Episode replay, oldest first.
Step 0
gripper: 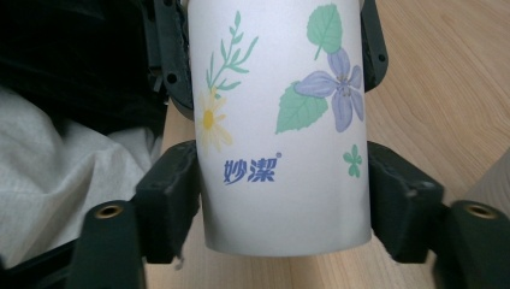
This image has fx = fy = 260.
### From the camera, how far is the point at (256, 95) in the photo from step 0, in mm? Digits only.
69

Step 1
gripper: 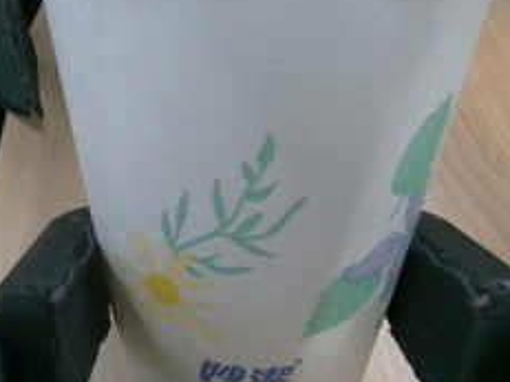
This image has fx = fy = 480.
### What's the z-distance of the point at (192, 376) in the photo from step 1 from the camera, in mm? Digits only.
79

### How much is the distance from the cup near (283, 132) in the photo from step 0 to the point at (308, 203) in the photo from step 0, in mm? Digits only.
20

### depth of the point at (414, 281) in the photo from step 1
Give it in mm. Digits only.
86

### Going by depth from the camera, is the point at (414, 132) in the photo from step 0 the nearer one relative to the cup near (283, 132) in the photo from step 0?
Nope.

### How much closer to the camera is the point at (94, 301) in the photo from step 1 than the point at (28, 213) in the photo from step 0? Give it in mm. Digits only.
117

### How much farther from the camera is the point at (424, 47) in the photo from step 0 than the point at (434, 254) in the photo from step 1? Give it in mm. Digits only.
204

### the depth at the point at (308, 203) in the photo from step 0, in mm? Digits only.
68

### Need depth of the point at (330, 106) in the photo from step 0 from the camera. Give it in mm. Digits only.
69

